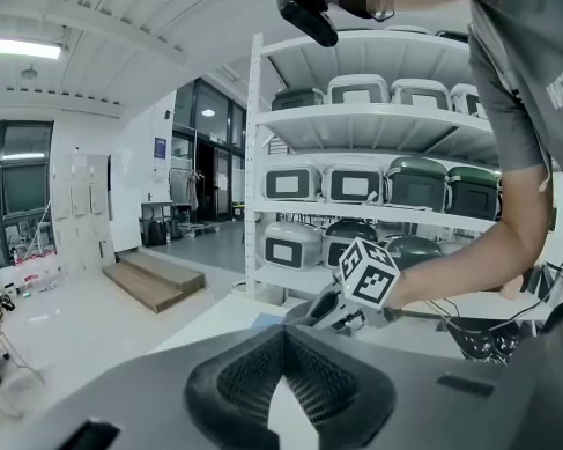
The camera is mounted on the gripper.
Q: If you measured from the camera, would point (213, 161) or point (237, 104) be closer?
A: Point (213, 161)
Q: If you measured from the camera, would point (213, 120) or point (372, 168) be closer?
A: Point (372, 168)
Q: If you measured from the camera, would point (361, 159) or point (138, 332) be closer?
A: Point (361, 159)
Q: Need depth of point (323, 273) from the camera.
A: ~35 in
